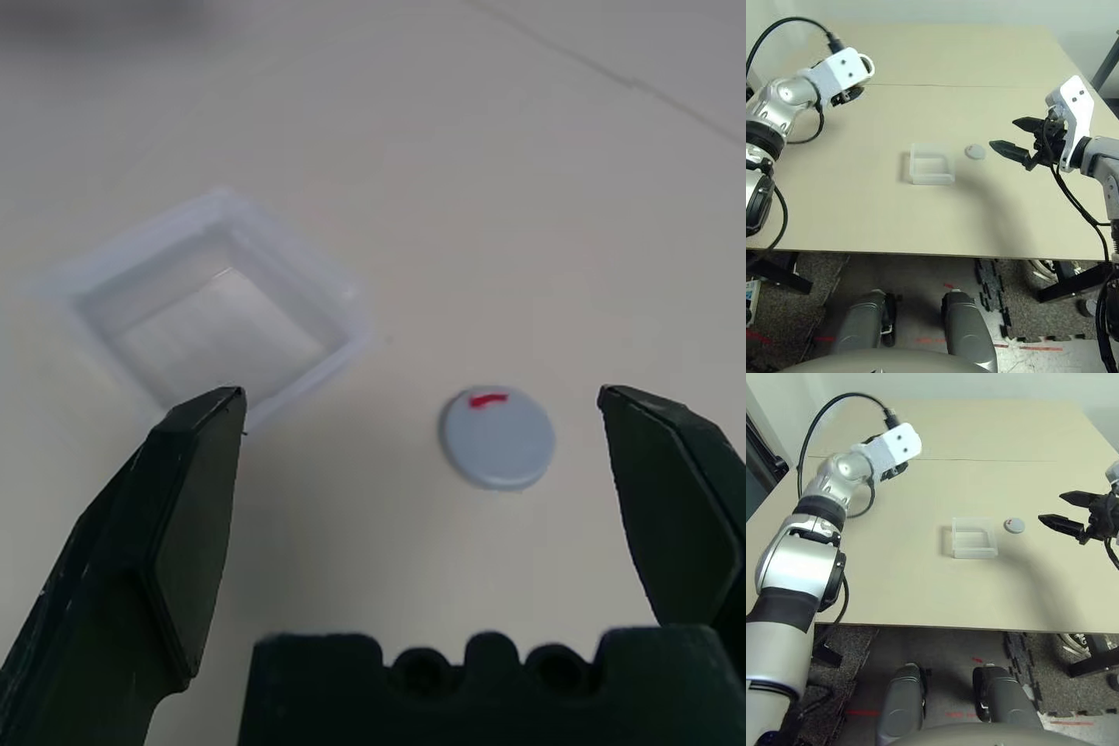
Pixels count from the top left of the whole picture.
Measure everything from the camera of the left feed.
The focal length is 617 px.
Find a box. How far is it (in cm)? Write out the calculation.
Location: (204, 311)
Opposite edges: (133, 380), (291, 235)
Size in pixels = √((291 − 133)² + (380 − 235)²) = 214 px
True size ≈ 10.9 cm
Depth = focal length × true size / size in pixels = 617 × 10.9 / 214 = 31.4 cm
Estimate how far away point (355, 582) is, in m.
0.242
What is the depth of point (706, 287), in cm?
34.4
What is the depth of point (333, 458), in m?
0.272
